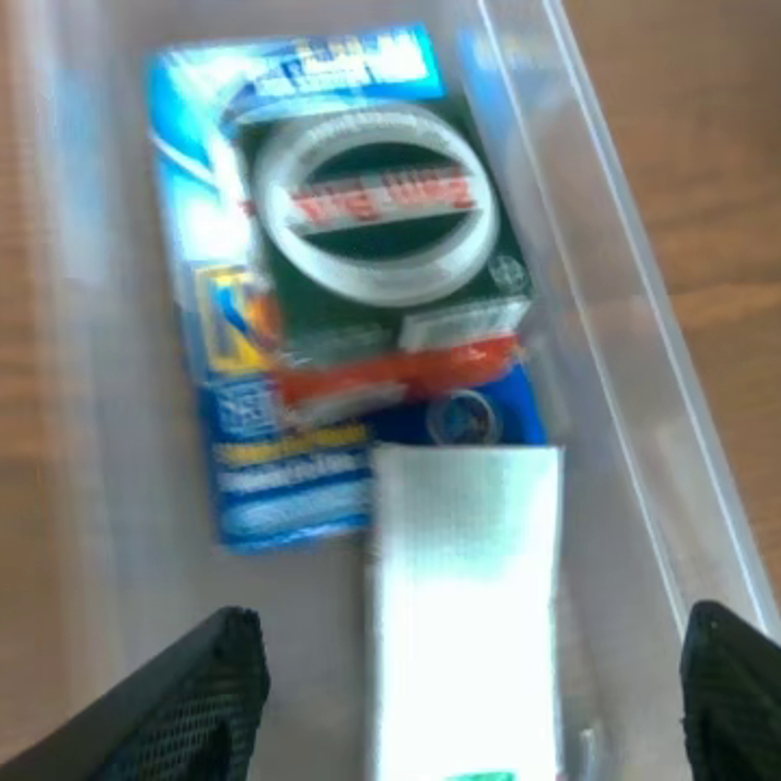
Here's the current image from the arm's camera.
I need to point straight at the green Zam-Buk box at <395, 270>. How much left/right, how much up/down? Left by 1.4 centimetres / up by 2.4 centimetres
Still short of the container at <656, 532> after the jaws advance 6.3 centimetres straight ahead? Yes
Do we move right or left to line up with the container at <656, 532>? Right
